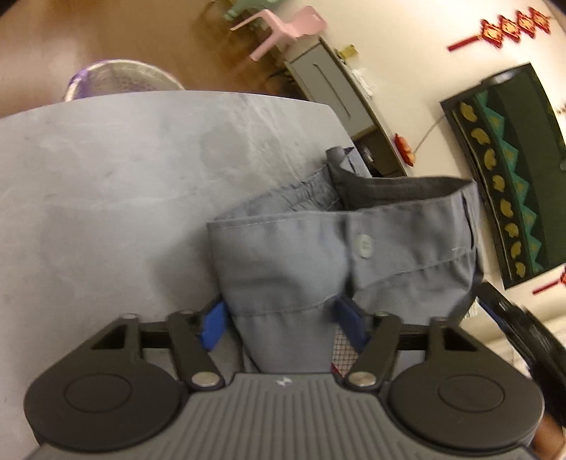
Please determine whether the grey table seen at (106, 177) is closer to the camera than pixel (198, 57). True or false?
=> true
Please tell me the depth of pixel (166, 233) as seen from the camera. Use mm.
=> 147mm
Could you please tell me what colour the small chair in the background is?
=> The small chair is pink.
Report the depth difference of the woven basket seen at (117, 78) with respect to pixel (194, 171). Use mm.
=> 168mm
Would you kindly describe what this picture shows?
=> A robot gripper is close to a folded piece of fabric on a table, with a decorated wall, a chair and a basket in the background.
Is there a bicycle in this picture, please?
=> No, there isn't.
Which is closer to the camera if you compare pixel (256, 75) and pixel (213, 377)?
=> pixel (213, 377)
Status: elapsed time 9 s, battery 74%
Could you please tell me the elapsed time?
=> 9 s
